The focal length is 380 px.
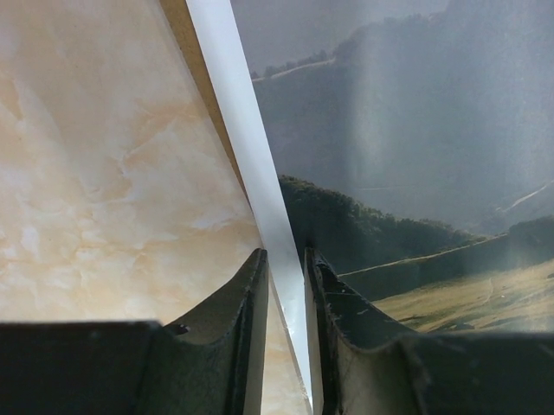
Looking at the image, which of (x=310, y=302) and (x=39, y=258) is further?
(x=39, y=258)

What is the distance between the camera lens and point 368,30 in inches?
4.46

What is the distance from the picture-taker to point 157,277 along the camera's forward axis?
0.166 m

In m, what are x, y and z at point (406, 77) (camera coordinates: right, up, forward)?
(0.042, 0.042, 0.119)

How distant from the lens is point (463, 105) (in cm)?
12.1

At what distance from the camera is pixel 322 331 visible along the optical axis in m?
0.086

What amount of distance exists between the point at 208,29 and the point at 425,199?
0.095 metres

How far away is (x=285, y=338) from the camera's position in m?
0.179

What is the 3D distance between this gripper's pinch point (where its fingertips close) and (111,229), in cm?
7.3

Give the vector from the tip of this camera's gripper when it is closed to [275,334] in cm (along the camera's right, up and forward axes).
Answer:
(-0.4, -4.1, 2.9)

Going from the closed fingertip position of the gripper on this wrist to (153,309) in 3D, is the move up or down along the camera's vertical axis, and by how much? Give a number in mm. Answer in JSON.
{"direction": "down", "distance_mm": 28}

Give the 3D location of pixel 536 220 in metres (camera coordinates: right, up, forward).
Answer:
(0.099, -0.005, 0.139)

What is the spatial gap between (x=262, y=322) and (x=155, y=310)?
3.22 inches

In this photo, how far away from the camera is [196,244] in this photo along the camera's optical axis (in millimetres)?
156

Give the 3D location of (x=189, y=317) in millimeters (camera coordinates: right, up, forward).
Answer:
(-19, -24, 82)

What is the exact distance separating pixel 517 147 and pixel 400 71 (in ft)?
0.164

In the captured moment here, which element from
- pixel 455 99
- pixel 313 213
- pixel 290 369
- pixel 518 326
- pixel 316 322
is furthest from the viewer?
pixel 290 369

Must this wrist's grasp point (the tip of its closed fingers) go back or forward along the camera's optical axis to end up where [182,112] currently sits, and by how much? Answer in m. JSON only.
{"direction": "back", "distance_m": 0.019}

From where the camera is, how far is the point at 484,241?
145mm

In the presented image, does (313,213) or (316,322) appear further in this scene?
(313,213)

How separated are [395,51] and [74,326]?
0.378ft

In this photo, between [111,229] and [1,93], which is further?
[111,229]

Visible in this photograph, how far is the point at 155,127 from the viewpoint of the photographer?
133mm

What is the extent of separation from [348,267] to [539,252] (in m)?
0.076

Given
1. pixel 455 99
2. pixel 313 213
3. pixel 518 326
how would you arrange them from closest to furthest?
pixel 455 99, pixel 313 213, pixel 518 326

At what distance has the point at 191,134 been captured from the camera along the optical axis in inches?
5.26

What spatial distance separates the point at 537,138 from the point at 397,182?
4.9 cm
